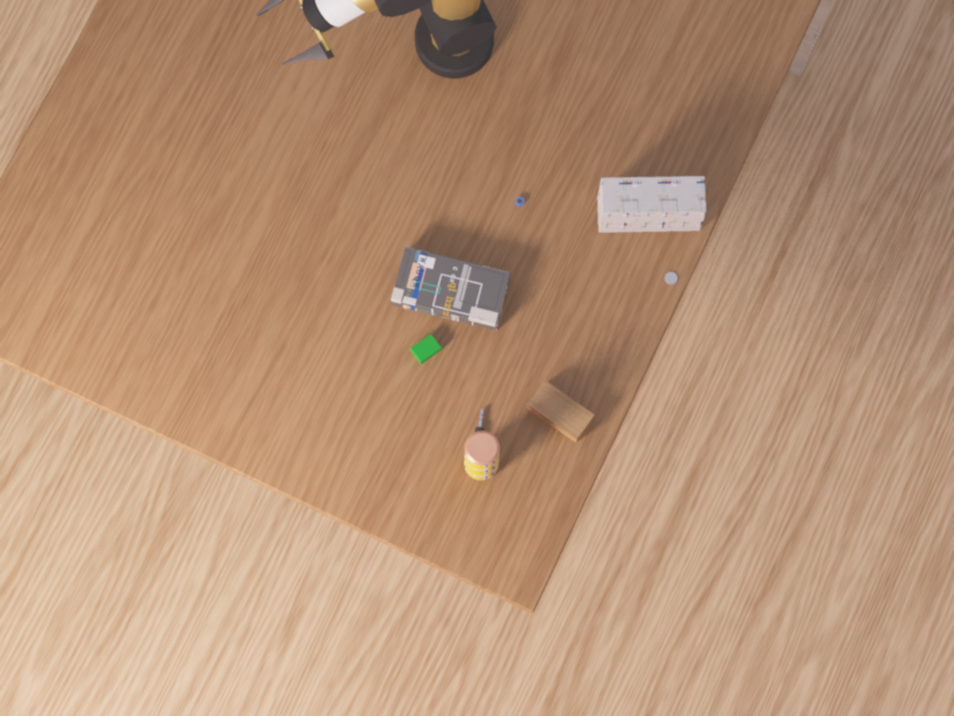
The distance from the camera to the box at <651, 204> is 3.44 m.
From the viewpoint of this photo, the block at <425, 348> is 3.47 m away.
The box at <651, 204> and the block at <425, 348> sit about 0.42 m from each other.
